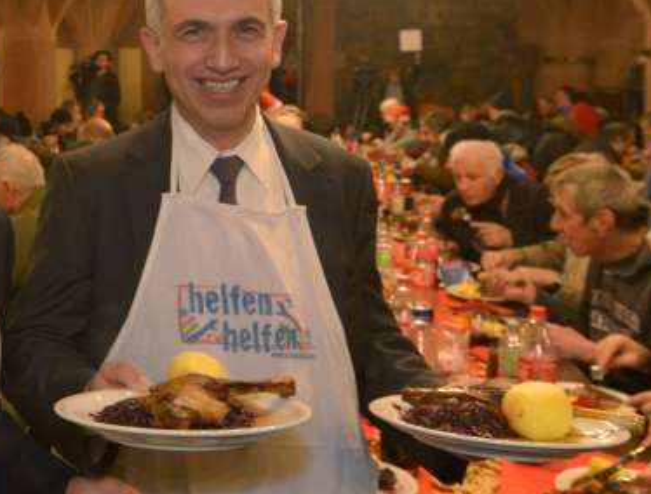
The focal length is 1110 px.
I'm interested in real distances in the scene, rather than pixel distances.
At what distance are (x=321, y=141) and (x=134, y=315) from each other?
50 cm

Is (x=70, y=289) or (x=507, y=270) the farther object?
(x=507, y=270)

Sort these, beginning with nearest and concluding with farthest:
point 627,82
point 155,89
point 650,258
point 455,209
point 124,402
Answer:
point 124,402 → point 650,258 → point 455,209 → point 627,82 → point 155,89

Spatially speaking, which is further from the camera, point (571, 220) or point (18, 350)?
point (571, 220)

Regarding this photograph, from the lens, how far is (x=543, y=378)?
3.46m

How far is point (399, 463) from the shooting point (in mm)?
2797

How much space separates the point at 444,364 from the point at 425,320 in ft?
1.45

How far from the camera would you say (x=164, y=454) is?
6.41 feet

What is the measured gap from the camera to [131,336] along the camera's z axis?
1.91m

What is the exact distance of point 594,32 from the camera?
21.3 metres

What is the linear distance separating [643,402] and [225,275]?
1.33 metres

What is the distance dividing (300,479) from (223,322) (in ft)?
1.03

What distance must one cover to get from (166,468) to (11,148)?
3.90 m

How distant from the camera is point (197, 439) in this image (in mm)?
1462

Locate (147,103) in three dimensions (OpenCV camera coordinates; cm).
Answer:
(-385, -309, 2379)

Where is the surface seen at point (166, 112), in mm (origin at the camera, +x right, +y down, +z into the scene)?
(-302, -256, 2094)

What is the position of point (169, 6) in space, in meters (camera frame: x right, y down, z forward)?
(-0.26, -0.40, 1.82)

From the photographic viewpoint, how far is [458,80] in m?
24.0

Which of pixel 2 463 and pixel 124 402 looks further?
pixel 2 463

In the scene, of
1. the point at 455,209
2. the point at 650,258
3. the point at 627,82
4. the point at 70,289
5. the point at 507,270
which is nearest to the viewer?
the point at 70,289

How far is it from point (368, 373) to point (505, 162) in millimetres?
5322

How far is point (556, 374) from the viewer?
11.9 feet

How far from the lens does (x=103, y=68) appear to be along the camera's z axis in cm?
1465
